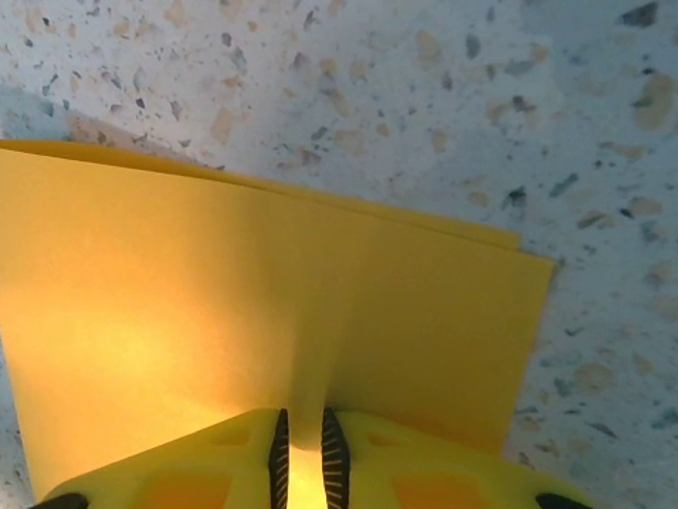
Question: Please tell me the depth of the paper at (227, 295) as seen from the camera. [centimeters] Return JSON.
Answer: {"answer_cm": 8.8}

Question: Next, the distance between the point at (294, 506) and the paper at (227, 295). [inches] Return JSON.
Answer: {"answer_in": 1.7}

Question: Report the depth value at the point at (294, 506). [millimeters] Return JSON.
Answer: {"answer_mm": 103}

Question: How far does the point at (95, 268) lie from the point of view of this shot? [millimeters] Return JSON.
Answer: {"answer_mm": 98}

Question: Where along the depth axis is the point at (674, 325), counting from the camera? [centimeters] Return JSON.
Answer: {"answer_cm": 6.6}

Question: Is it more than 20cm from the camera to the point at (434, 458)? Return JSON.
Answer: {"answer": false}

